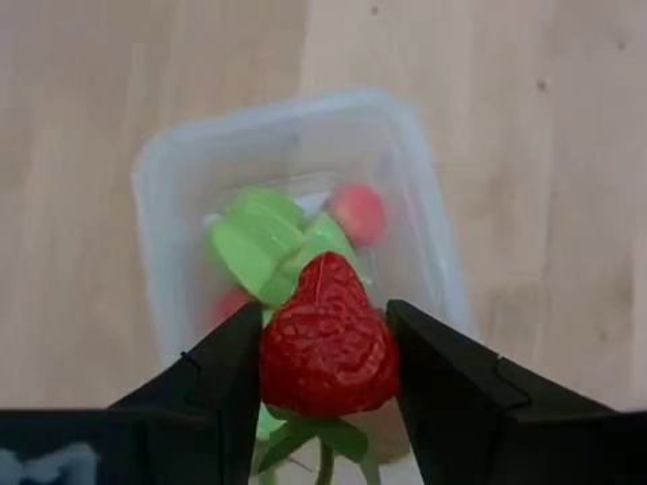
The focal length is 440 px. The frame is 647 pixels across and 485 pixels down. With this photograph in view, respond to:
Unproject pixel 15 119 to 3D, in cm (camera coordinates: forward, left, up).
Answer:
(21.8, 16.5, 6.6)

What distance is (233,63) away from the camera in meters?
0.23

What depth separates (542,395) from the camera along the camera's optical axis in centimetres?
6.4

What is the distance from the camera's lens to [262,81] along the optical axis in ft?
0.77

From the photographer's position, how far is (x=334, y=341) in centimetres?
8.6

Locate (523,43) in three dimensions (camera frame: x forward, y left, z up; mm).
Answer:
(254, -111, 111)

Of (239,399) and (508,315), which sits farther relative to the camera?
(508,315)

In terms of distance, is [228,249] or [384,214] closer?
[228,249]

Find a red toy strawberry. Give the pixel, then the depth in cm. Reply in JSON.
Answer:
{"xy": [328, 337], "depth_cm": 8.6}

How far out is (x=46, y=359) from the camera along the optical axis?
0.686 feet

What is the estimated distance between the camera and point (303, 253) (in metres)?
0.18

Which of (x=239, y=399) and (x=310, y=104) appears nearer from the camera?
(x=239, y=399)

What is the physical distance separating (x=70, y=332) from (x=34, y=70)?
0.14 metres

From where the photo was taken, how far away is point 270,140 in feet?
0.64

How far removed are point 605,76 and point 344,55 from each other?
146mm

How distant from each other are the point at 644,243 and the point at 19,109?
13.53 inches

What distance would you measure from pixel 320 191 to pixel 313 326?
0.15 meters

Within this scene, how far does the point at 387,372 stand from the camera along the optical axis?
8.8 centimetres

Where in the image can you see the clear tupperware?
[254, 151]
